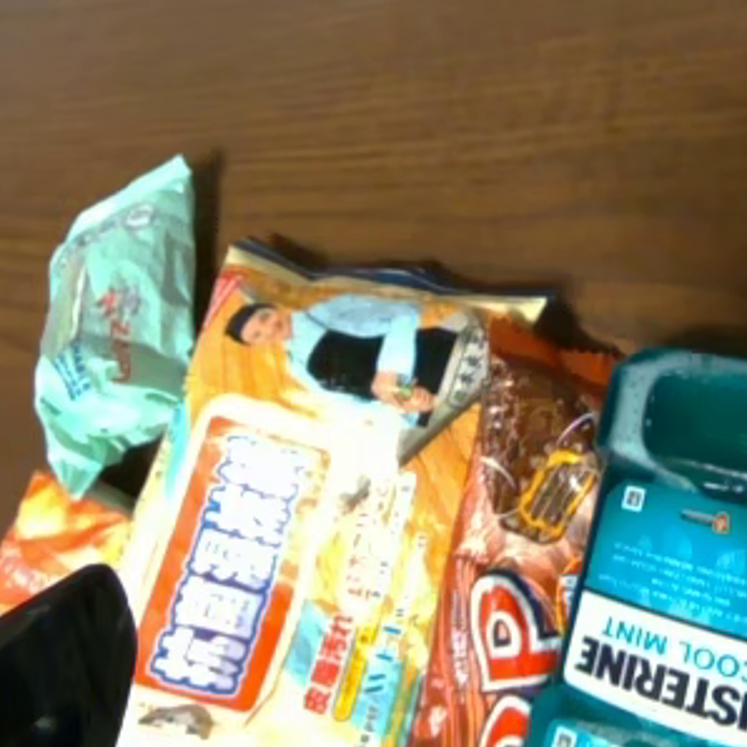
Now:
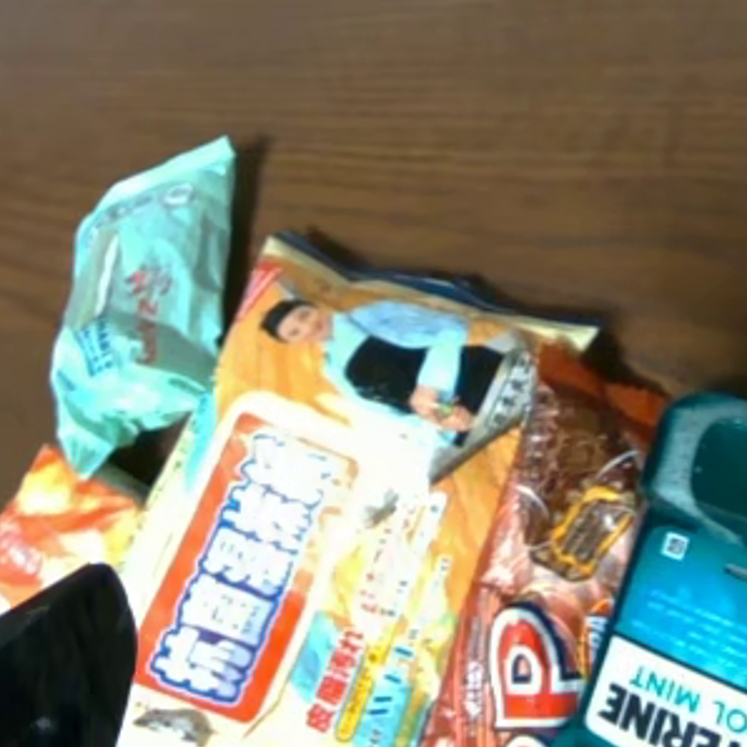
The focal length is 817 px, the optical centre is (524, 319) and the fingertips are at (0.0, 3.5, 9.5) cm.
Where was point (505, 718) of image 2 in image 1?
[490, 681]
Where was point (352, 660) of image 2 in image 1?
[343, 643]
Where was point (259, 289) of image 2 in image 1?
[222, 298]
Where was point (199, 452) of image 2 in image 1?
[177, 459]
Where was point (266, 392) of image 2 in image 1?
[234, 394]
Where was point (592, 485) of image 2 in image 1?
[554, 449]
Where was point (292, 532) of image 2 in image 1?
[272, 527]
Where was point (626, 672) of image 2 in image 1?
[597, 624]
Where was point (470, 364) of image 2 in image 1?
[425, 346]
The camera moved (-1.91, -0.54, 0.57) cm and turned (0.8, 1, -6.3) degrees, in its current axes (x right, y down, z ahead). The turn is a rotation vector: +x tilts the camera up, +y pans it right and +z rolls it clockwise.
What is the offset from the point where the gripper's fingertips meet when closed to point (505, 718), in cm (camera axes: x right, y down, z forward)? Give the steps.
Same point in image 1: (490, 681)
Lens distortion: small
With the camera's turn undone = (490, 681) rotated by (-0.8, -1, 6.3) degrees = (435, 688)
Shift in x = 435 - 505 = -70 px
Pixels from centre = 435 - 524 = -89 px
Depth = (focal length · move right - pixels from centre · move ahead) / shift = (817 · (-1.91) - (-89) · 0.57) / (-70) = (-1560.47 - (-50.73)) / (-70) = -1509.74 / (-70) = 21.6 cm
Right of the camera = (x - centre x) · depth / focal length = (505 - 524) · 21.6 / 817 = -0.5 cm
Down from the camera = (y - centre y) · depth / focal length = (718 - 319) · 21.6 / 817 = 10.5 cm
Offset = (right, down, depth) - fingertips = (-0.5, 10.5, 21.6) - (0.0, 3.5, 9.5) = (-0.5, 7.0, 12.1) cm
Between the fingers? no
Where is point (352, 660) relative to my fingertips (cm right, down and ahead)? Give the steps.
Same point in image 1: (343, 643)
Lens distortion: small
With the camera's turn undone = (343, 643) rotated by (-0.8, -1, 6.3) degrees = (291, 635)
Shift in x = 291 - 352 = -61 px
Pixels from centre = 291 - 524 = -233 px
Depth = (focal length · move right - pixels from centre · move ahead) / shift = (817 · (-1.91) - (-233) · 0.57) / (-61) = (-1560.47 - (-132.81)) / (-61) = -1427.66 / (-61) = 23.4 cm
Right of the camera ≈ -5.0 cm
Down from the camera ≈ 9.9 cm
Offset = (right, down, depth) - fingertips = (-5.0, 9.9, 23.4) - (0.0, 3.5, 9.5) = (-5.0, 6.4, 13.9) cm
Between the fingers? no
